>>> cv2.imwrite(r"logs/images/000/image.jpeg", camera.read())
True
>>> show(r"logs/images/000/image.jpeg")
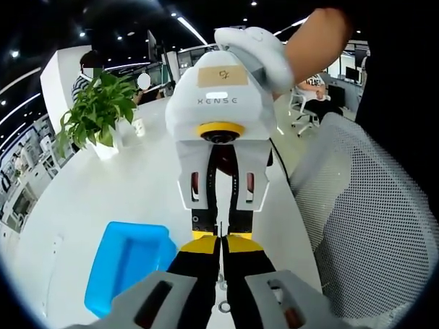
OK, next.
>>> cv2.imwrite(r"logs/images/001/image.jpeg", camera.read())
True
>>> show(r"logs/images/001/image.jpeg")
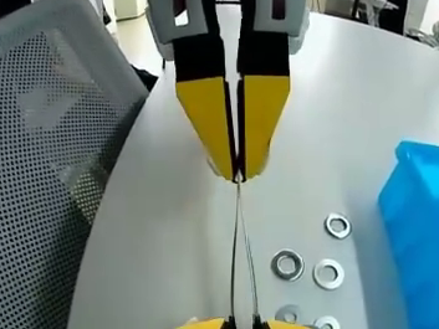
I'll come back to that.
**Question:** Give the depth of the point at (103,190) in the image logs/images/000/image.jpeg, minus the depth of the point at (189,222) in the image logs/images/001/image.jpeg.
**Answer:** 186 mm

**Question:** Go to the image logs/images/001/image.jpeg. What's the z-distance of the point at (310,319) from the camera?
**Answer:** 119 mm

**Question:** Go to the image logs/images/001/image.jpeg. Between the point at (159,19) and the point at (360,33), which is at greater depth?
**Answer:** The point at (360,33)

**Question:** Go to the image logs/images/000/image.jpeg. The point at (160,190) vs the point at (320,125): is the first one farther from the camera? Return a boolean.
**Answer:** True

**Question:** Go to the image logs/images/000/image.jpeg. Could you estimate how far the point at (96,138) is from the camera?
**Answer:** 404 mm

